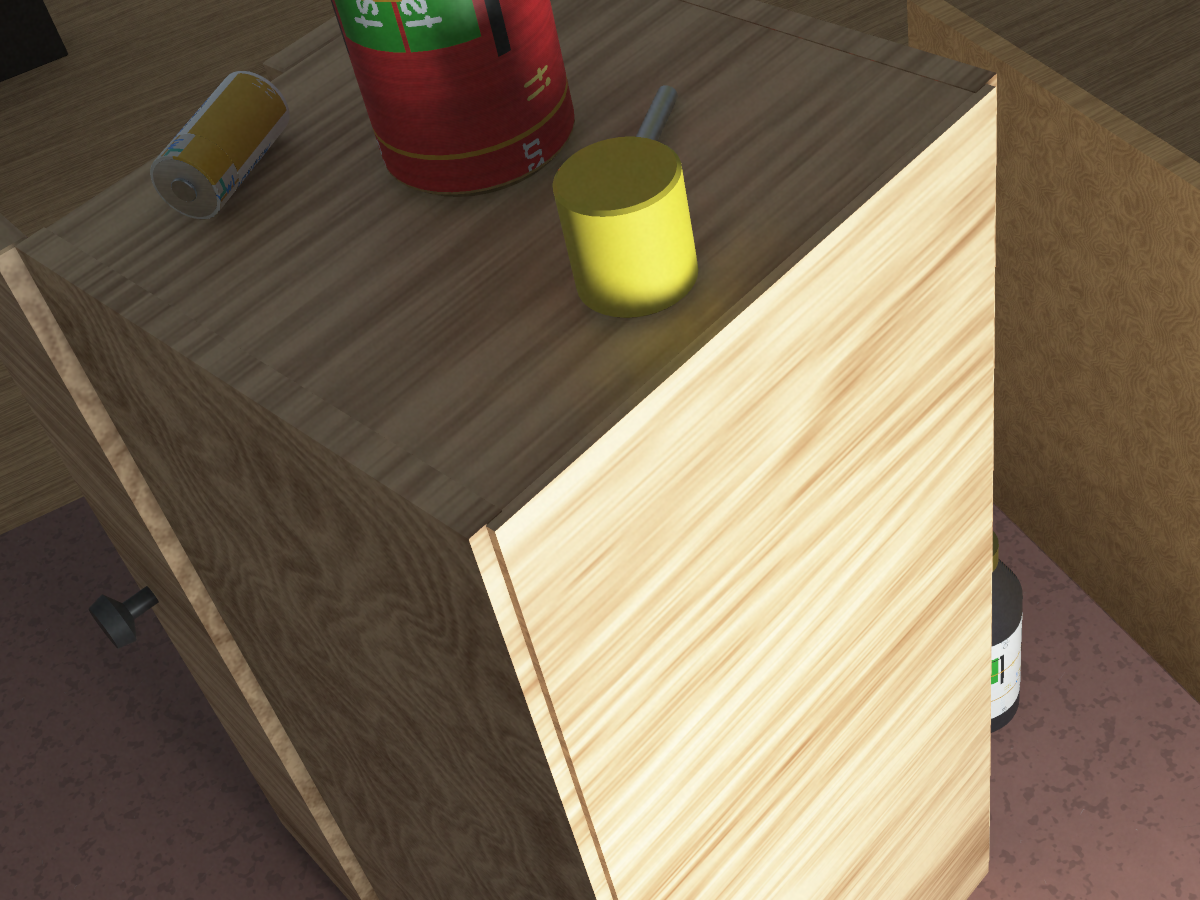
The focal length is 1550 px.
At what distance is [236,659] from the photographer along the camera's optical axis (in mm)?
693

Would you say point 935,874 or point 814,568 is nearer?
point 814,568

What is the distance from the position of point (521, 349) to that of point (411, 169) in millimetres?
89

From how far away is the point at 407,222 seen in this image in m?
0.499

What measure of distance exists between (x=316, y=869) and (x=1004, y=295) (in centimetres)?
78.3

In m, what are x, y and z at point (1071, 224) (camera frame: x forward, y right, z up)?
(1.212, 0.369, 0.177)

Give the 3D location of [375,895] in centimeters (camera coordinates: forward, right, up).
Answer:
(84.9, -12.3, -24.4)

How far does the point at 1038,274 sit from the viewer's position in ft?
4.232

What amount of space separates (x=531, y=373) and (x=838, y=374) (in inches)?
4.43

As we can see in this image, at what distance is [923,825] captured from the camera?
28.99 inches

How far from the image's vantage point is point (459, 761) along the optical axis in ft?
1.779

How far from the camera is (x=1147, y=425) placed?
4.073 ft

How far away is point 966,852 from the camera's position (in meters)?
0.803

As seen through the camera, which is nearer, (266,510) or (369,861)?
(266,510)

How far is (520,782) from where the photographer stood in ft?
1.655

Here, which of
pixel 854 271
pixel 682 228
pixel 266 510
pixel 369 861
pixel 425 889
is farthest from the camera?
pixel 369 861

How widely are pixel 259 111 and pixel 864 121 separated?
20.3 centimetres

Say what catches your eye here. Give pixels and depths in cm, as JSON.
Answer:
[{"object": "battery", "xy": [220, 145], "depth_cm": 51.0}]
